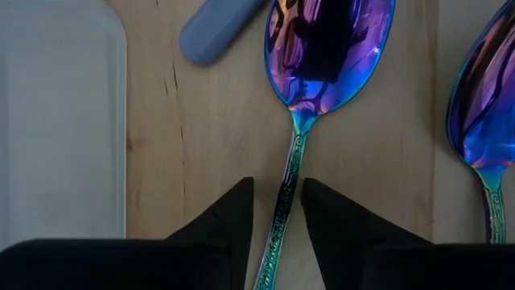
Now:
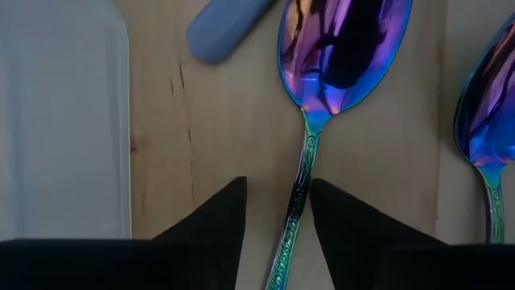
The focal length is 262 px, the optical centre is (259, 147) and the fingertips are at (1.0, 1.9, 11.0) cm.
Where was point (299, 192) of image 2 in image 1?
[286, 191]
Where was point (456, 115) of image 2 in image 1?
[448, 114]
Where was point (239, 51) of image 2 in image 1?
[230, 54]
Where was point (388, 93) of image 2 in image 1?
[378, 93]
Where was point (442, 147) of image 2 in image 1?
[437, 148]
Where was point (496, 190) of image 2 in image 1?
[496, 193]
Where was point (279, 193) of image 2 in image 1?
[268, 192]
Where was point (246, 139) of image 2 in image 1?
[236, 139]
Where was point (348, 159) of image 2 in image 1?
[338, 158]
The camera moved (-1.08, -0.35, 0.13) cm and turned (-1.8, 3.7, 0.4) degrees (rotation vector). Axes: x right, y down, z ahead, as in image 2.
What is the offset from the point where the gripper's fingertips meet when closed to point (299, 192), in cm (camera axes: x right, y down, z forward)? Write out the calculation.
Same point in image 1: (286, 191)
Lens distortion: small
Corrected for the turn = (286, 191) rotated by (1.8, -3.7, -0.4) degrees = (269, 182)
Parallax in x = 269 - 299 = -30 px
Pixels from centre = 269 - 259 = 10 px
Depth = (focal length * move right - pixels from centre * move ahead) / parallax = (262 * (-1.08) - 10 * 0.13) / (-30) = (-282.96 - 1.3) / (-30) = -284.26 / (-30) = 9.5 cm
Right of the camera = (x - centre x) * depth / focal length = (299 - 259) * 9.5 / 262 = 1.5 cm
Down from the camera = (y - centre y) * depth / focal length = (192 - 147) * 9.5 / 262 = 1.6 cm
Offset = (right, down, depth) - fingertips = (1.5, 1.6, 9.5) - (1.0, 1.9, 11.0) = (0.5, -0.3, -1.5) cm
Would the fingertips close on that exact spot? yes
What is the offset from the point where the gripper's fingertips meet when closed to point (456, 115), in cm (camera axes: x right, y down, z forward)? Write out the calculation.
Same point in image 1: (448, 114)
Lens distortion: small
Corrected for the turn = (448, 114) rotated by (1.8, -3.7, -0.4) degrees = (424, 106)
Parallax in x = 424 - 456 = -32 px
Pixels from centre = 424 - 259 = 165 px
Depth = (focal length * move right - pixels from centre * move ahead) / parallax = (262 * (-1.08) - 165 * 0.13) / (-32) = (-282.96 - 21.45) / (-32) = -304.41 / (-32) = 9.5 cm
Right of the camera: about 7.3 cm
Down from the camera: about -1.2 cm
Offset = (right, down, depth) - fingertips = (7.3, -1.2, 9.5) - (1.0, 1.9, 11.0) = (6.3, -3.1, -1.5) cm
Would the fingertips close on that exact spot? no
